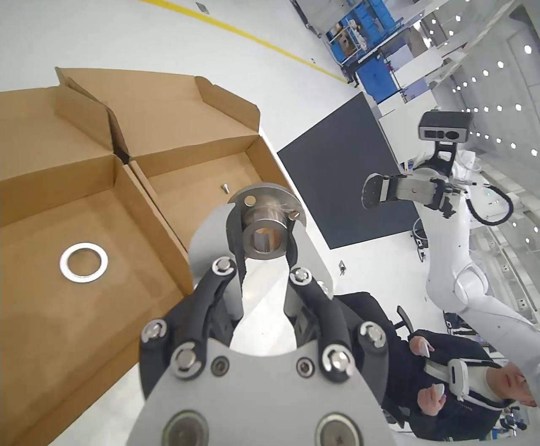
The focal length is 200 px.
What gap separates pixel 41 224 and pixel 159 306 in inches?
7.13

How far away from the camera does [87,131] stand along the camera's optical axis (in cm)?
26.3

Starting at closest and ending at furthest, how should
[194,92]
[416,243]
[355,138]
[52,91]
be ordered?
[52,91], [194,92], [355,138], [416,243]

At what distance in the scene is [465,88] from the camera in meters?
5.18

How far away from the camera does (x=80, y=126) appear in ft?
0.89

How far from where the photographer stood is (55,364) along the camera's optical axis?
0.652 ft

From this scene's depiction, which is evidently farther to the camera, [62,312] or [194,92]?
[194,92]

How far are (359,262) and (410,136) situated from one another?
189.4 centimetres

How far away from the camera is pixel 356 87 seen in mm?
6106

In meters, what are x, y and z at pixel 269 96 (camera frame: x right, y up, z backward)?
(0.074, 1.483, -2.274)

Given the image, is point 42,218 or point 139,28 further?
point 139,28

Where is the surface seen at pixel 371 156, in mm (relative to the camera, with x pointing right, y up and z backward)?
(555, 360, -1022)

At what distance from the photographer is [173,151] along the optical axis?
325 millimetres

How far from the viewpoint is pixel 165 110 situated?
0.41 meters

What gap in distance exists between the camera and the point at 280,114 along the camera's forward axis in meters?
2.34

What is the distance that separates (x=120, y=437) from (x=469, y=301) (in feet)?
2.29

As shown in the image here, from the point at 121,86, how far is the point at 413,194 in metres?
0.59

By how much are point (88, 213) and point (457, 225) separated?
0.68 m

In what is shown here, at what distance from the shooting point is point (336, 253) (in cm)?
217.5

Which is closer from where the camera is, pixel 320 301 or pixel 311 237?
pixel 320 301

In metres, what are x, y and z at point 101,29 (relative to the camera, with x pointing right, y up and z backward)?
(-0.962, 1.164, -1.061)

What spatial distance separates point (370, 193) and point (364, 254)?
106.87 inches

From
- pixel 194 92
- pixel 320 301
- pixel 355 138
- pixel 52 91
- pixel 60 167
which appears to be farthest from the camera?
pixel 355 138
